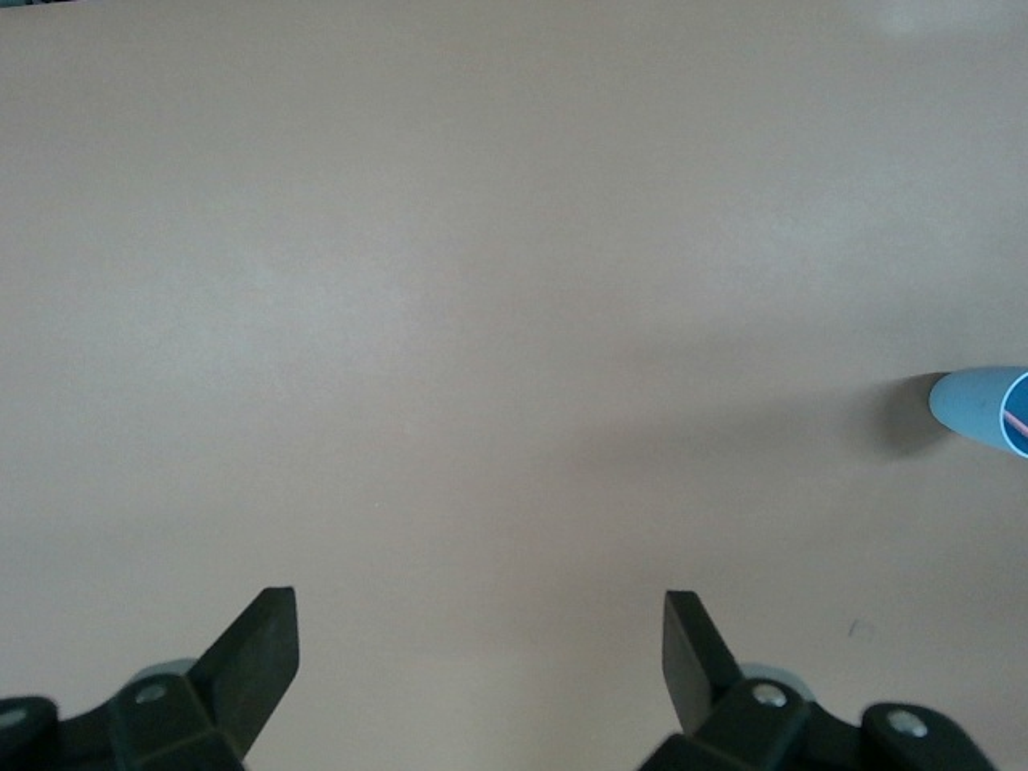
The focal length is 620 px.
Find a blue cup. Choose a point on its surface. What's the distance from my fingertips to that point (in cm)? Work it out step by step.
Where the fingertips would meet: pixel (479, 627), depth ≈ 16.4 cm
Blue cup: pixel (983, 410), depth ≈ 52.6 cm
Ahead = object depth - fingertip depth = 52.6 - 16.4 = 36.2 cm
Right of the fingertips ≈ 40.6 cm
Down from the fingertips ≈ -4.7 cm
Total distance = √(ahead² + right² + down²) = √(36.2² + 40.6² + (-4.7)²) = 54.6 cm
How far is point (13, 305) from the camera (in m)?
0.578
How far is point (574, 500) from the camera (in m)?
0.612
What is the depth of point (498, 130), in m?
0.572
